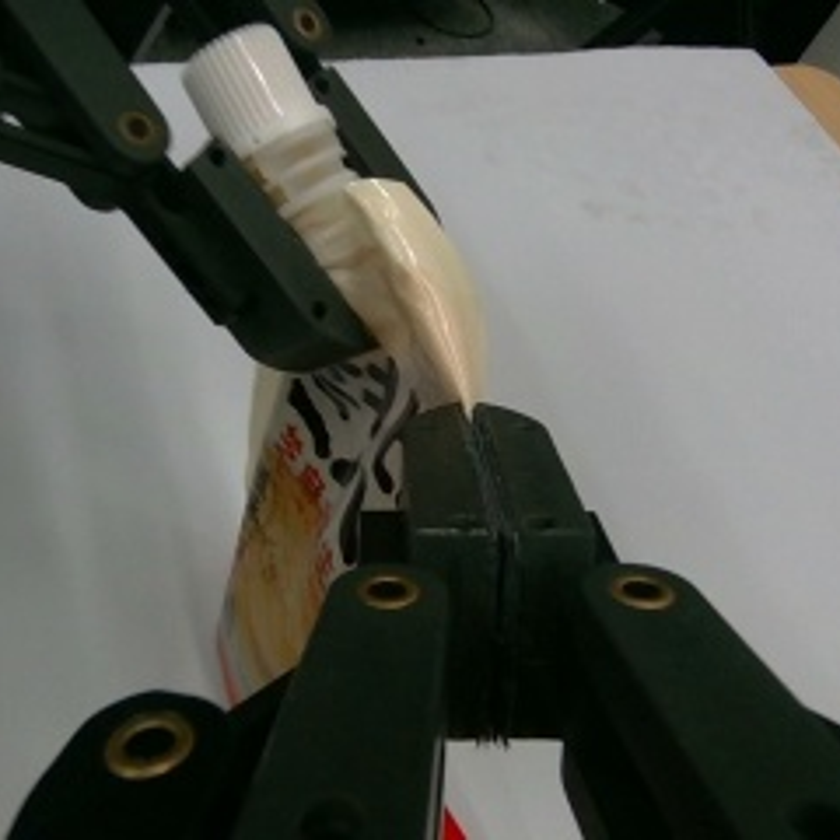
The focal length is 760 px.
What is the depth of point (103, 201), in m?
0.114
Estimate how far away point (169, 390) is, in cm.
26.6
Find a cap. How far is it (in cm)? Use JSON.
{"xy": [246, 82], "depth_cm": 11.6}
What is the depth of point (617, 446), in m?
0.288
